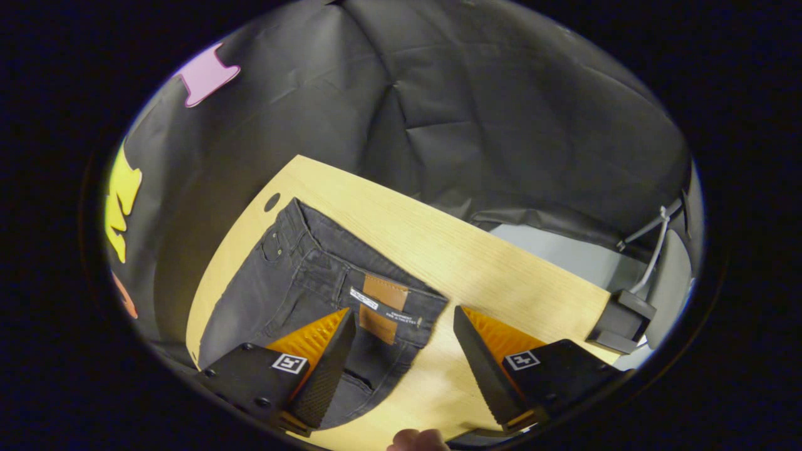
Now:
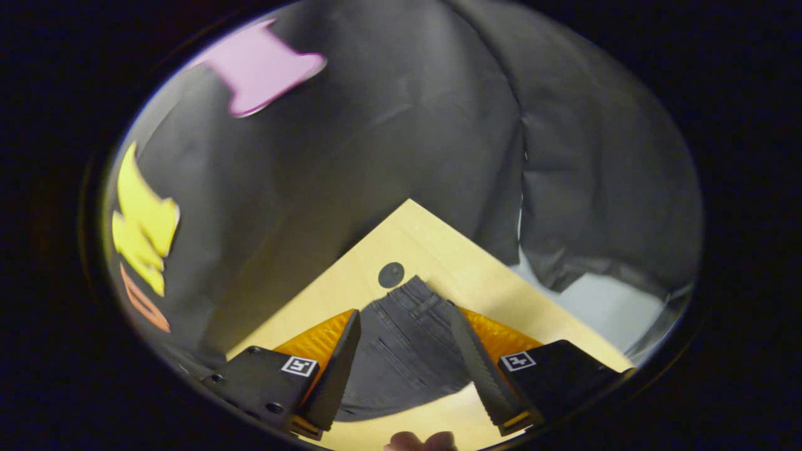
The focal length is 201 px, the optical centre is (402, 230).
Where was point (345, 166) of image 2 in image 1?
[248, 133]
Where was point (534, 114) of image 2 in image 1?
[404, 79]
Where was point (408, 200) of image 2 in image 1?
[298, 155]
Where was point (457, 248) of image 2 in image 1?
[314, 172]
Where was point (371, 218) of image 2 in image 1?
[268, 172]
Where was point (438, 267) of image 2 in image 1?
[300, 186]
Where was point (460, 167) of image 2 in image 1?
[333, 126]
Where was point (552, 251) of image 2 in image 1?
[458, 202]
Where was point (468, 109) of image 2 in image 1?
[338, 83]
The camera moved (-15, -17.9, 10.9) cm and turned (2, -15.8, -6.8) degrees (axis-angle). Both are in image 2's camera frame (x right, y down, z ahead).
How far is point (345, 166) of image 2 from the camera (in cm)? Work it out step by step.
Same point in image 1: (248, 133)
Lens distortion: too large to triangulate
Depth ≈ 34.1 cm
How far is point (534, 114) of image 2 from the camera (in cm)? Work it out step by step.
Same point in image 1: (404, 79)
Lens distortion: too large to triangulate
Depth ≈ 36.4 cm
